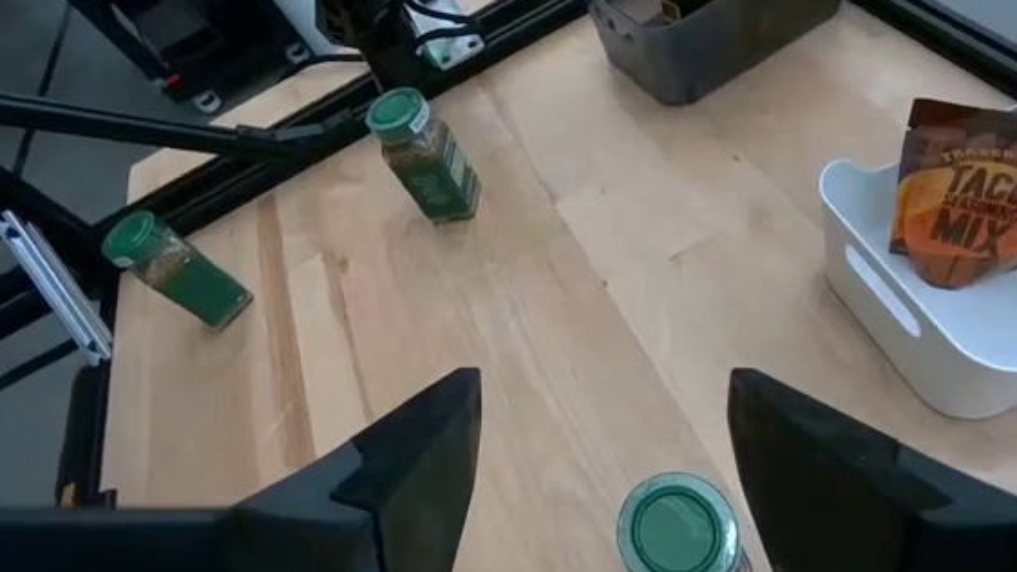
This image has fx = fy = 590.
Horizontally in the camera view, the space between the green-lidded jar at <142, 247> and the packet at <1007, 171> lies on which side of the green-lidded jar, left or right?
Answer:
Right.
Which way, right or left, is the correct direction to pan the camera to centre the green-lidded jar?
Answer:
Left.
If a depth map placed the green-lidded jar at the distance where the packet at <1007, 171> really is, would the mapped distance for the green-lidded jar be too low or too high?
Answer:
Too low.
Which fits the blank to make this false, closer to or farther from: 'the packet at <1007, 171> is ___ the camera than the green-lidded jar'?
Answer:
Farther from.
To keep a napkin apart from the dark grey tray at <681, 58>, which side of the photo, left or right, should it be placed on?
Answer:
Left.
